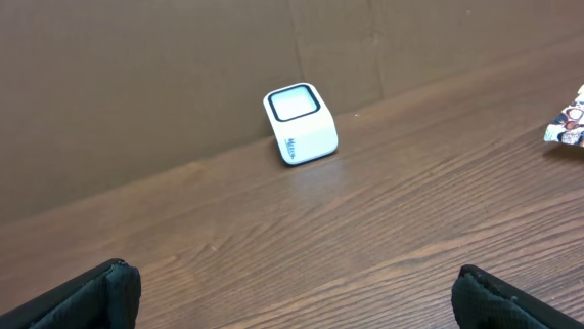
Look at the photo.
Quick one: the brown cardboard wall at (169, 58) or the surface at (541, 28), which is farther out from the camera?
the surface at (541, 28)

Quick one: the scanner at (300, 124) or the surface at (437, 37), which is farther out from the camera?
the surface at (437, 37)

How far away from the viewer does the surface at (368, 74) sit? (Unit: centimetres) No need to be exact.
63cm

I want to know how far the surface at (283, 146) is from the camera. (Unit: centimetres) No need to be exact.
49cm

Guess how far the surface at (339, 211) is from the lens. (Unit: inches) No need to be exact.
15in

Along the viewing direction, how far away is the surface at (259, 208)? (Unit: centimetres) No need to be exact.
44cm

